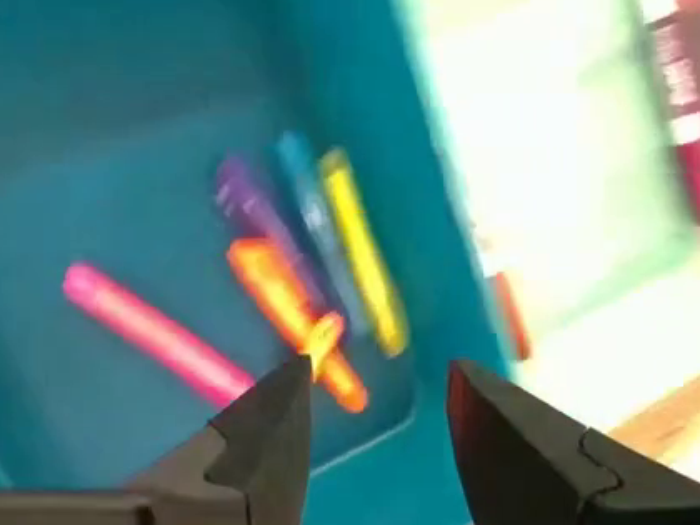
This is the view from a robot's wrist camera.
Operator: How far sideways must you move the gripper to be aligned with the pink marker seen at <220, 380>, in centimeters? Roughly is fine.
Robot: Estimate: 6 centimeters to the left.
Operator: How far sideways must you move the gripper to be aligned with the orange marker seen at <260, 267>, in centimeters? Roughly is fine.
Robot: Estimate: 4 centimeters to the left.
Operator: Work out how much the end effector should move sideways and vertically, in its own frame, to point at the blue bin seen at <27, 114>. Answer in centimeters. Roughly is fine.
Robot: Move the gripper 12 centimeters to the left and 5 centimeters up.
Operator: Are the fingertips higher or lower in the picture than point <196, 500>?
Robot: The fingertips are higher in the picture.
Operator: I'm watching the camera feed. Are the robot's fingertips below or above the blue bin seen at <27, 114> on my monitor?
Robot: The robot's fingertips appear below the blue bin seen at <27, 114> in the shot.
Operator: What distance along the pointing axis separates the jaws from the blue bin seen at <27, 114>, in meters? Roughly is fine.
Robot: Around 0.10 meters to go.
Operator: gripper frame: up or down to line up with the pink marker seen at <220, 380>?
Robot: Move down.
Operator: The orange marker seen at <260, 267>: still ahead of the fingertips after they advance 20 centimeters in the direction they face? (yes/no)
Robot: No.
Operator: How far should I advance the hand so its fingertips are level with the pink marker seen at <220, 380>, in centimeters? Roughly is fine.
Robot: Approximately 9 centimeters.
